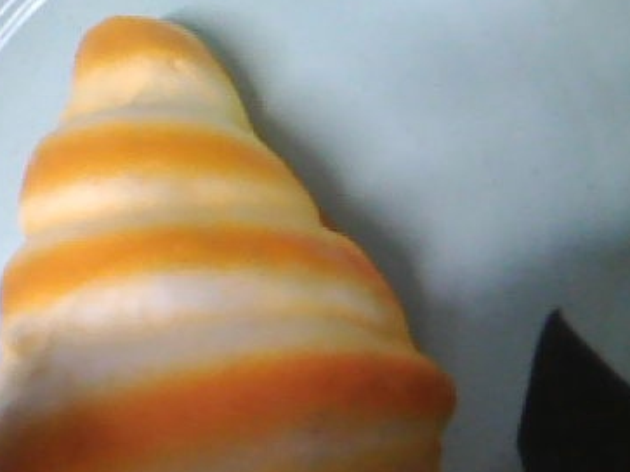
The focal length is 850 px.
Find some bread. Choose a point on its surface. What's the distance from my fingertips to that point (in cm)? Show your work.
Where the fingertips would meet: pixel (242, 421), depth ≈ 11.7 cm
Bread: pixel (212, 413), depth ≈ 11.2 cm
Forward = object depth - fingertip depth = 11.2 - 11.7 = -0.5 cm
Right of the fingertips ≈ -0.4 cm
Down from the fingertips ≈ -0.2 cm
Distance = sqrt(forward^2 + right^2 + down^2) = sqrt((-0.5)^2 + (-0.4)^2 + (-0.2)^2) = 0.7 cm
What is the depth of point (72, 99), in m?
0.166
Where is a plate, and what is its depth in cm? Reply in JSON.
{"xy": [443, 16], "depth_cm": 16.5}
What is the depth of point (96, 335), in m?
0.122
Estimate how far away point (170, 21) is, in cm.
19.3
